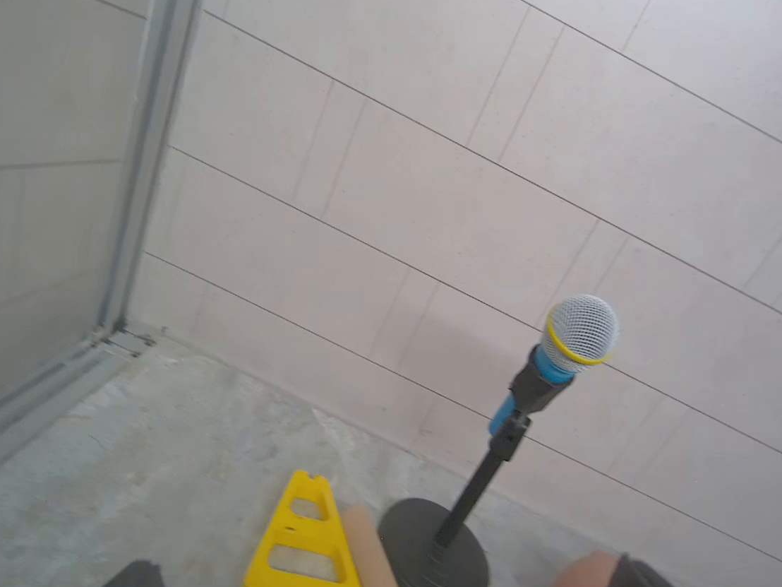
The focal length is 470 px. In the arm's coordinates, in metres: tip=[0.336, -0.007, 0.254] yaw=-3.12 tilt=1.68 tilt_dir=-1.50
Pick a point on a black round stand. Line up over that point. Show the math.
Black round stand: at (434, 563)
Going straight down, the gripper lands: below the picture
Error right in the picture ≈ 0.143 m
Error up in the picture ≈ 0.244 m
Picture right, in the arm's axes = (cos(yaw), sin(yaw)) = (cos(-3.12), sin(-3.12)) = (-1.000, -0.022)
Picture up, in the arm's axes = (-sin(yaw), cos(yaw)) = (0.022, -1.000)
Move = error right × picture right + error up × picture up = 0.143 × (-1.000, -0.022) + 0.244 × (0.022, -1.000) = (-0.138, -0.247) m
New position = tip + move = (0.336, -0.007) + (-0.138, -0.247) = (0.198, -0.254) m
Distance to move = √((-0.138)² + (-0.247)²) = 0.283 m
Already lined up (within 0.02 m)? 0.283 ≥ 0.02, so no
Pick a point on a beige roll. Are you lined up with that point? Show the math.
Beige roll: at (372, 566)
Going straight down, the gripper lands: below the picture
Error right in the picture ≈ 0.084 m
Error up in the picture ≈ 0.216 m
Picture right, in the arm's axes = (cos(yaw), sin(yaw)) = (cos(-3.12), sin(-3.12)) = (-1.000, -0.022)
Picture up, in the arm's axes = (-sin(yaw), cos(yaw)) = (0.022, -1.000)
Move = error right × picture right + error up × picture up = 0.084 × (-1.000, -0.022) + 0.216 × (0.022, -1.000) = (-0.079, -0.218) m
New position = tip + move = (0.336, -0.007) + (-0.079, -0.218) = (0.257, -0.225) m
Distance to move = √((-0.079)² + (-0.218)²) = 0.232 m
Lined up (within 0.02 m)? 0.232 ≥ 0.02, so no
